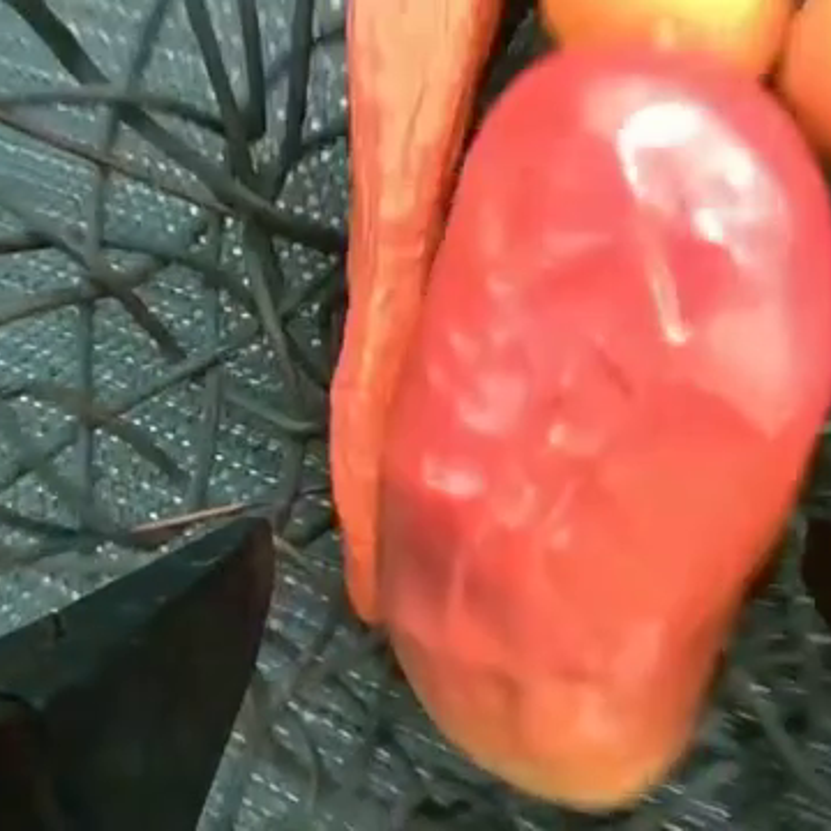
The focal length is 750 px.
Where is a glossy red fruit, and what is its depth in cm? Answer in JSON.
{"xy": [615, 391], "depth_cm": 9.2}
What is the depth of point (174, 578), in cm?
8.3
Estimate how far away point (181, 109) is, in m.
0.189
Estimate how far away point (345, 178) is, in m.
0.170
